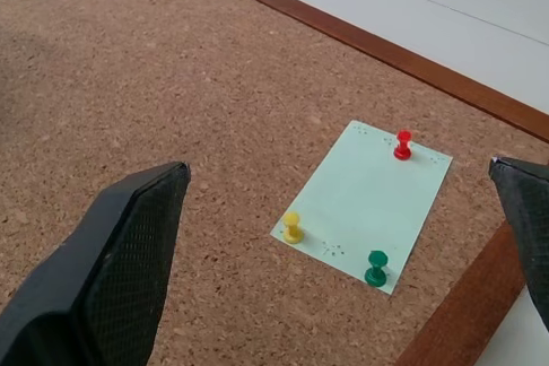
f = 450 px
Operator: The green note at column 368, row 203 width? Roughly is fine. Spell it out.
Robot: five centimetres
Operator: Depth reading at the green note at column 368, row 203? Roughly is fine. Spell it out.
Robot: eighteen centimetres
